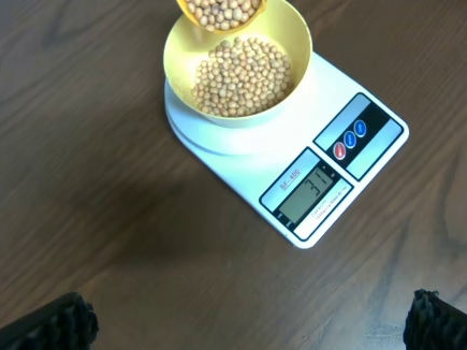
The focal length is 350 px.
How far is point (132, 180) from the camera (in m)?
0.347
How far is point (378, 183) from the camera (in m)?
0.323
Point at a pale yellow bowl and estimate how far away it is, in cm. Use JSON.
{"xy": [279, 27], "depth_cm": 30.4}
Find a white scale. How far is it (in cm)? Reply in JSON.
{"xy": [298, 162], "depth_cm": 31.3}
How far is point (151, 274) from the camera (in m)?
0.321
